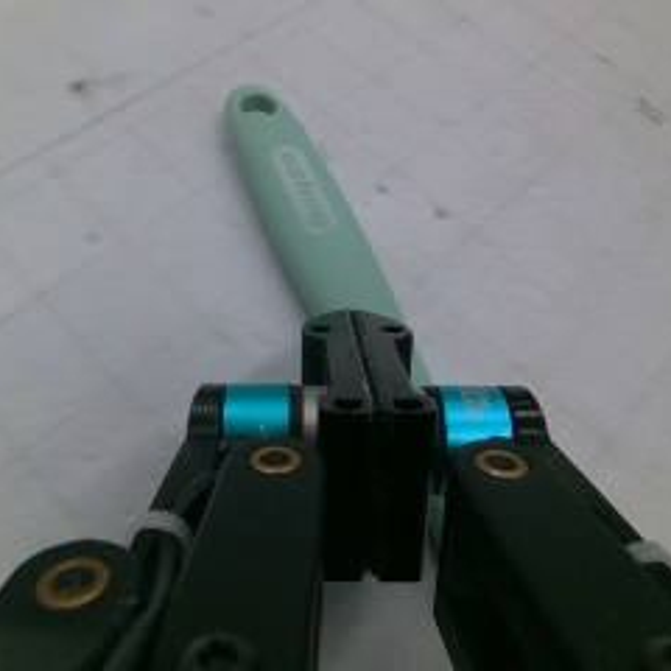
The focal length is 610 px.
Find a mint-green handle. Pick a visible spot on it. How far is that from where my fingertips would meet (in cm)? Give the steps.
Where the fingertips would meet: pixel (345, 375), depth: about 11.4 cm
Mint-green handle: pixel (320, 241), depth: about 11.0 cm
Ahead = object depth - fingertip depth = 11.0 - 11.4 = -0.4 cm
Right of the fingertips: about -0.5 cm
Down from the fingertips: about -2.4 cm
Distance = sqrt(ahead^2 + right^2 + down^2) = sqrt((-0.4)^2 + (-0.5)^2 + (-2.4)^2) = 2.5 cm
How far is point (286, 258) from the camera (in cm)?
11.9
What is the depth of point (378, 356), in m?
0.08
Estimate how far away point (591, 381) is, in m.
0.12
